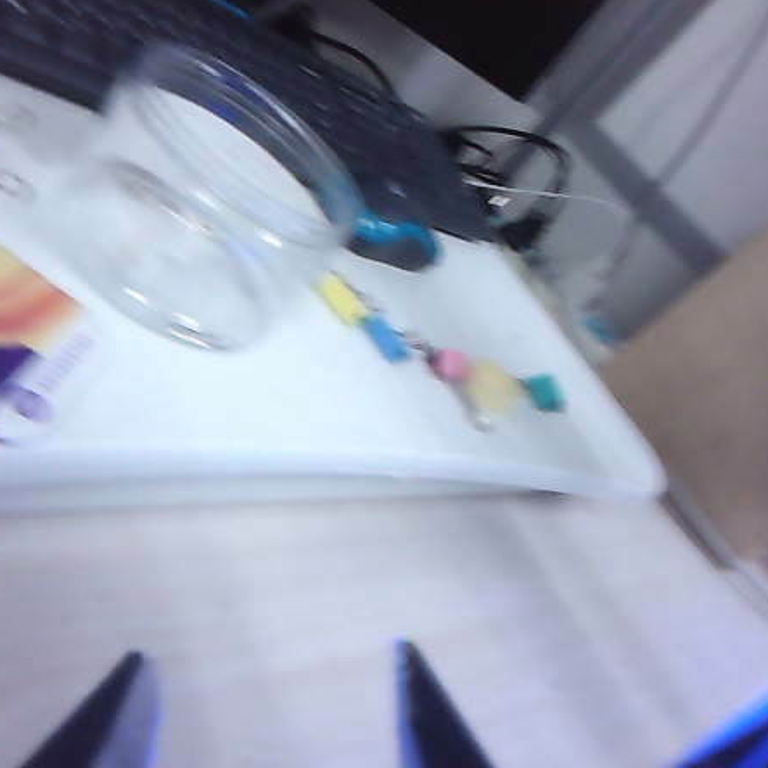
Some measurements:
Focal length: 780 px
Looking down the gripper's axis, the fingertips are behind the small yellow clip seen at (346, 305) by 29.1 cm.
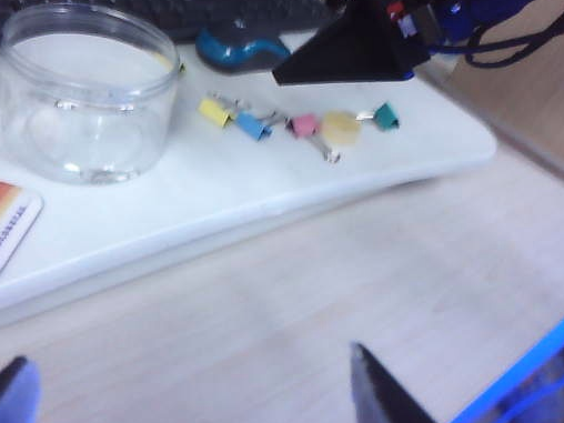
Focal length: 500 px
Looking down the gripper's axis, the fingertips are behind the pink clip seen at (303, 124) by 29.7 cm.
